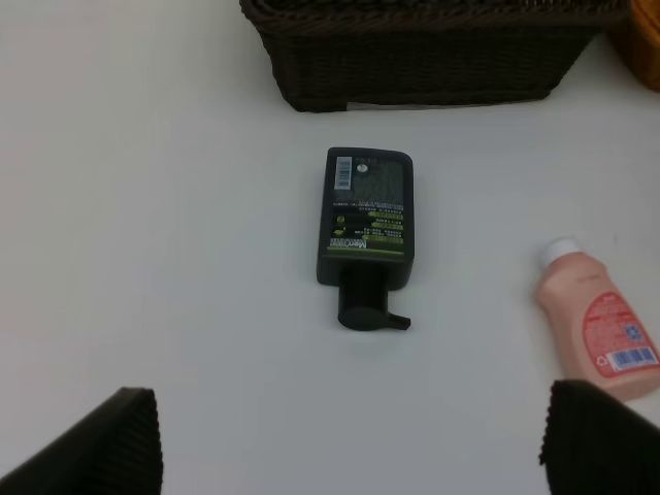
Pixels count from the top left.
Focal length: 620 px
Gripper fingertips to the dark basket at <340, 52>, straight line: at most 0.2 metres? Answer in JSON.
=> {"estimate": false}
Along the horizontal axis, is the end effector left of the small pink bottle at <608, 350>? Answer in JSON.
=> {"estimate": true}
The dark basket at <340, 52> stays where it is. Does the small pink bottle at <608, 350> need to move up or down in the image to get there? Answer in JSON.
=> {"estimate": "up"}
